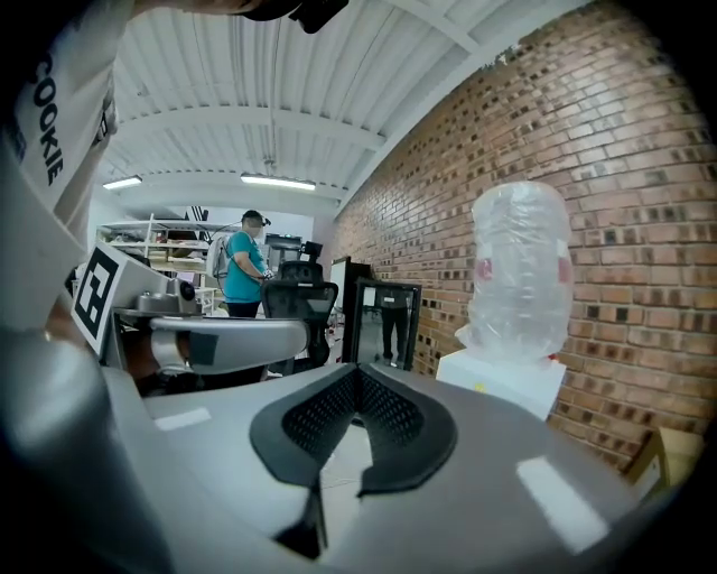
Does this frame include the person? Answer: yep
